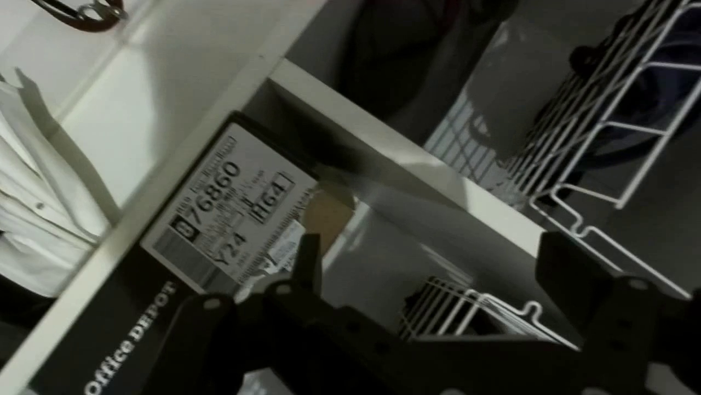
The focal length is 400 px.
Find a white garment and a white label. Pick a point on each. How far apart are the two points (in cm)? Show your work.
White garment: pixel (55, 224), depth ≈ 51.1 cm
White label: pixel (225, 215), depth ≈ 25.9 cm
Difference across the image ≈ 29.8 cm
Depth difference = 51.1 - 25.9 = 25.2 cm
Total distance = √(difference across the image² + depth difference²) = √(29.8² + 25.2²) = 39.0 cm
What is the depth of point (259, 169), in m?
0.259
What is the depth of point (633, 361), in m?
0.080
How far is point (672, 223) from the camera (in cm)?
40.3
